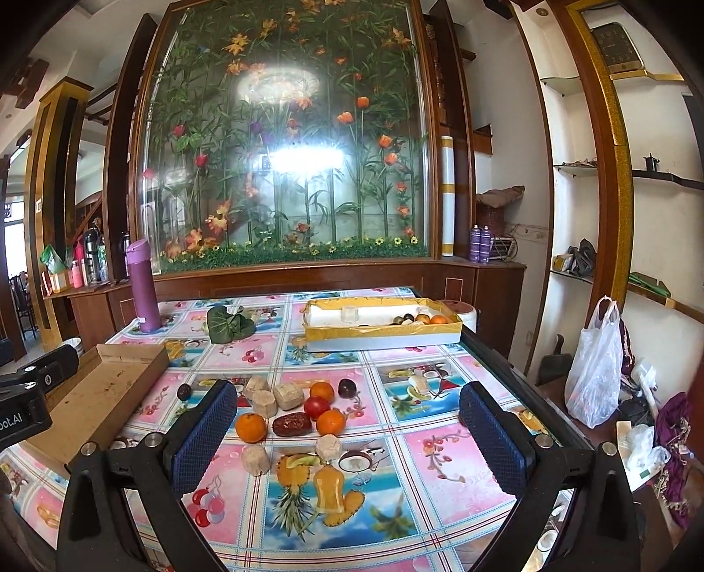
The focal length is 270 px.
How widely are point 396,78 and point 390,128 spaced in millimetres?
388

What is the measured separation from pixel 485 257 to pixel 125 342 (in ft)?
5.51

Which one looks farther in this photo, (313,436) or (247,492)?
(313,436)

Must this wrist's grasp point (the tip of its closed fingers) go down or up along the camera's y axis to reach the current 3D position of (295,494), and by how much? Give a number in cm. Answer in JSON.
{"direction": "down", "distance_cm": 13.8}

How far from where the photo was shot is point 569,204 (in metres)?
0.93

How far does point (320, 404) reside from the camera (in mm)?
300

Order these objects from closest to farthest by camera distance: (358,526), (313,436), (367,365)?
(358,526) < (313,436) < (367,365)

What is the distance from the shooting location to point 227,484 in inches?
7.85

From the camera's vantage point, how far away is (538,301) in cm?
135.1

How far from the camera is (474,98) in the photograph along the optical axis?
1591 mm

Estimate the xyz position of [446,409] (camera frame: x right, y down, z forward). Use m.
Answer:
(0.126, 0.135, 0.311)

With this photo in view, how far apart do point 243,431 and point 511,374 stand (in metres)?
0.38

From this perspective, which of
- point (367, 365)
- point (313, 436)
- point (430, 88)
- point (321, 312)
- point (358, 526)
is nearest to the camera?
point (358, 526)

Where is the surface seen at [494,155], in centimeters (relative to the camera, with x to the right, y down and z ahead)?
(108.9, -110.1, 157.3)

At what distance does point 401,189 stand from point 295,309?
116.1cm

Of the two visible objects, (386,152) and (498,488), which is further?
(386,152)

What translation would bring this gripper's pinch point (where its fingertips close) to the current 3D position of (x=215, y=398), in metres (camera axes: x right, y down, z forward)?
(-0.051, -0.001, -0.041)

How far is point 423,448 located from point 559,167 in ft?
4.39

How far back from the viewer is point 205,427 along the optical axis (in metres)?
0.08

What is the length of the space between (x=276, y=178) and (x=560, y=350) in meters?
1.82

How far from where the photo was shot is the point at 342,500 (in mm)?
194

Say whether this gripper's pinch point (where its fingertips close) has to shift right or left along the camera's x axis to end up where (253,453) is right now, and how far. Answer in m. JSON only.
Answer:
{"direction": "left", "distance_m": 0.092}

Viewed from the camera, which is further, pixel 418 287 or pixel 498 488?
pixel 418 287

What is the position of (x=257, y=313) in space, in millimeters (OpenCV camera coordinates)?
(-224, 24, 645)

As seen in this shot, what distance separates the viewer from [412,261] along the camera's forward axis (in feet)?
4.91

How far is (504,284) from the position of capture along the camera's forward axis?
1454 mm

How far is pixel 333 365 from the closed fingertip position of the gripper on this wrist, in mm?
305
